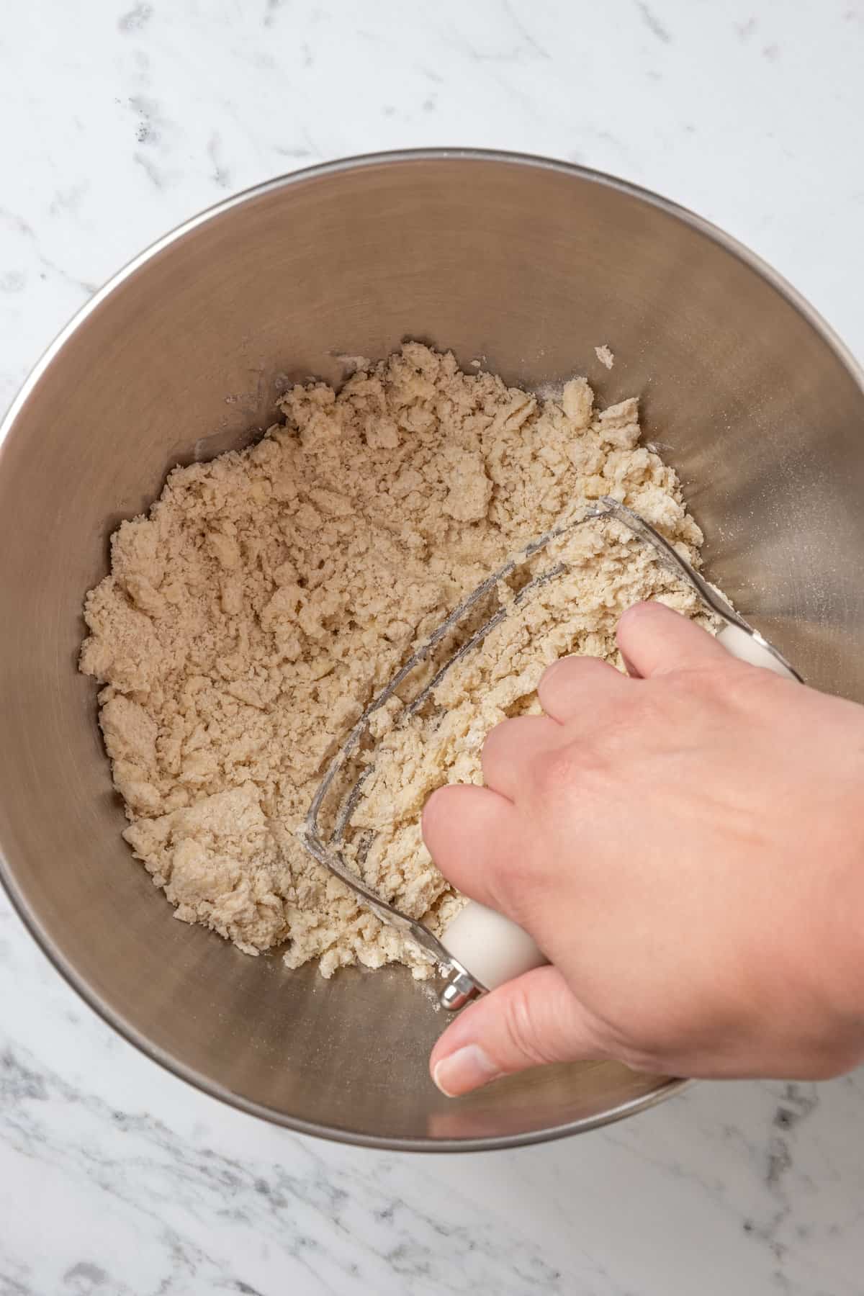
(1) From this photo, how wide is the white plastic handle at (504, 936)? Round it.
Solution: I'd say 2 centimeters.
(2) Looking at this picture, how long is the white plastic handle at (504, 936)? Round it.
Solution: 10 centimeters end to end.
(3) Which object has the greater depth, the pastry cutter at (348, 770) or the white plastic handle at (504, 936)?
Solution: The pastry cutter is more distant.
